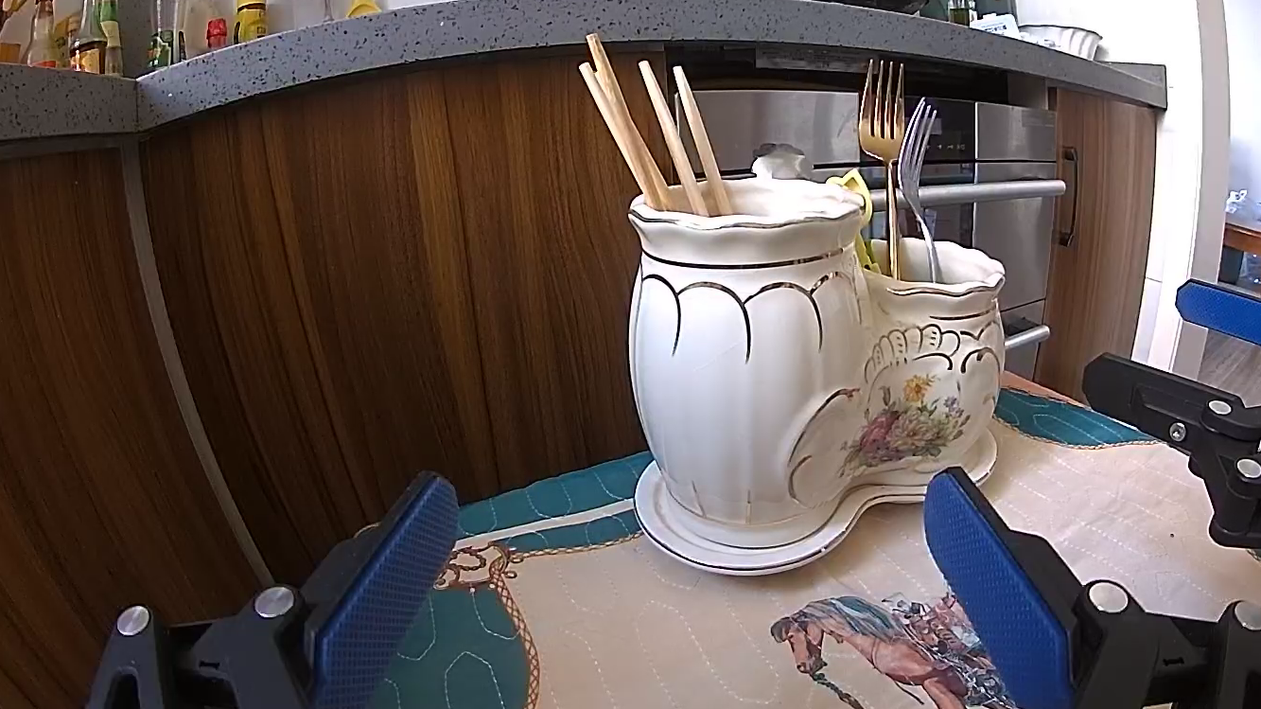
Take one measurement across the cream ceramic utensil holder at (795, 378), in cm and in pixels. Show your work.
Actual span: about 14.0 cm
Edges: (816, 184), (816, 530)
Apparent span = 530 - 184 = 346 px
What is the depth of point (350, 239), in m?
0.40
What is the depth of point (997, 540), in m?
0.08
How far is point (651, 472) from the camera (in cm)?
26.9
